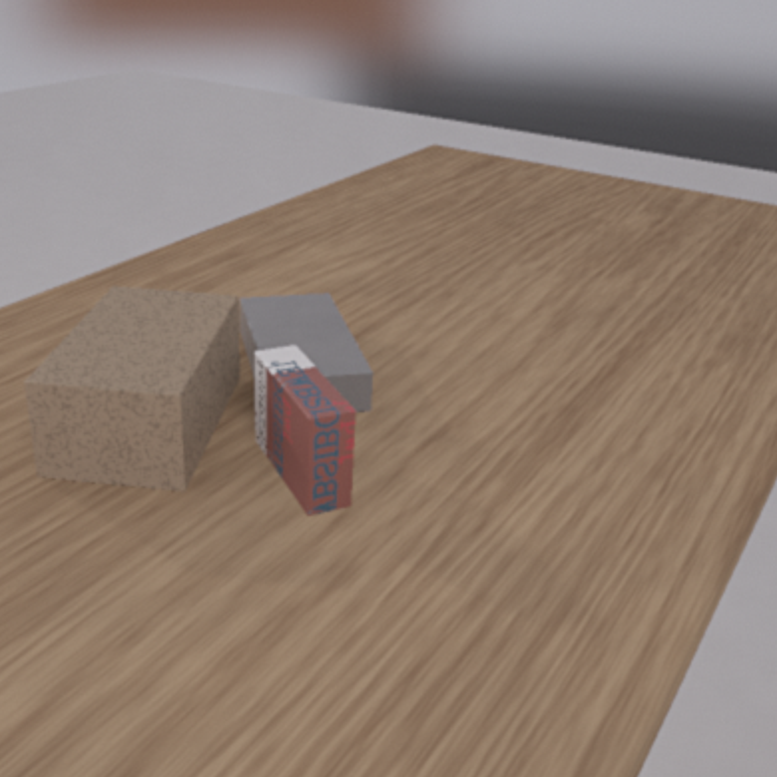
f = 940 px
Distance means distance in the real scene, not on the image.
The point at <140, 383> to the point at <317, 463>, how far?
0.10 meters.
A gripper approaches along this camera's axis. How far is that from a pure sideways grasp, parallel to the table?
28 degrees.
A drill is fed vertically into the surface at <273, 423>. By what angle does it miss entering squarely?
90 degrees.
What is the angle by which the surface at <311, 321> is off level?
0 degrees.
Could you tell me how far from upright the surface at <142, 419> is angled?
0 degrees.
